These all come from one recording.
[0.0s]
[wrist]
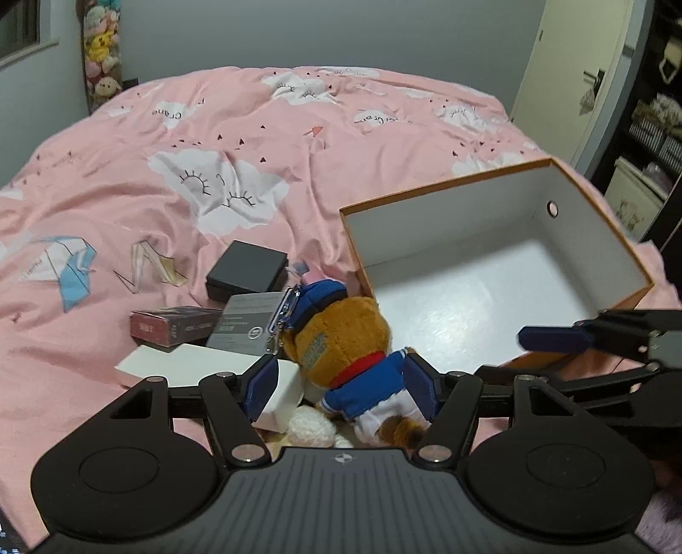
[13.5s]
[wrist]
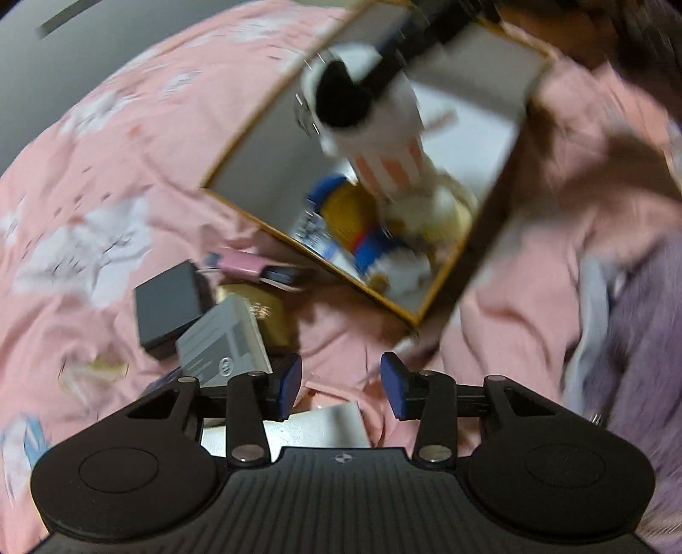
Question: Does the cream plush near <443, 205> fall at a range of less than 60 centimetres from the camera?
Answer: Yes

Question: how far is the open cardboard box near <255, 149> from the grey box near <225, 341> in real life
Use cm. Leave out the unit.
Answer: 18.1

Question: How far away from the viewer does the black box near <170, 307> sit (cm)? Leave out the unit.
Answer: 26.3

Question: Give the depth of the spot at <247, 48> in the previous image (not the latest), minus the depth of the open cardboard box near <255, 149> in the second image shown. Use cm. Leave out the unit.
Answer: 131.9

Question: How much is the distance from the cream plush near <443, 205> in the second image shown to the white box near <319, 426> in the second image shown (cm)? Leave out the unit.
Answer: 20.0

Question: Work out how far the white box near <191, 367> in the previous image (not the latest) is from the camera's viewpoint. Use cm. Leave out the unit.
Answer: 22.7

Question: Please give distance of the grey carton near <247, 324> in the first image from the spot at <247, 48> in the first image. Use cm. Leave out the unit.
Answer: 213.3

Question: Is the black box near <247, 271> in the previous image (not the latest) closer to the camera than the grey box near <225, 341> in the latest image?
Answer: No

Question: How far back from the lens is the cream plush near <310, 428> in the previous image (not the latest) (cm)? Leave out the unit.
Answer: 18.7

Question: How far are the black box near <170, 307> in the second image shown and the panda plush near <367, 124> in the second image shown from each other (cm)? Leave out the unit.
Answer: 22.9

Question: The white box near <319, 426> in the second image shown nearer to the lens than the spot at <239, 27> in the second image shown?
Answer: Yes

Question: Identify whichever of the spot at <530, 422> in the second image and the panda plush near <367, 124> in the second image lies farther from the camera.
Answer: panda plush near <367, 124> in the second image

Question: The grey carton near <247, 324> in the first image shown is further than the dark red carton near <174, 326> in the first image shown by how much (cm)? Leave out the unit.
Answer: 4.3

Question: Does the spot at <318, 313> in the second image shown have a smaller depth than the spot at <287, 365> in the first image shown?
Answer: No

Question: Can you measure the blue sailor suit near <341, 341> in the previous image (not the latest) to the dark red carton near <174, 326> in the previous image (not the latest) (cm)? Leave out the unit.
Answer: 14.8

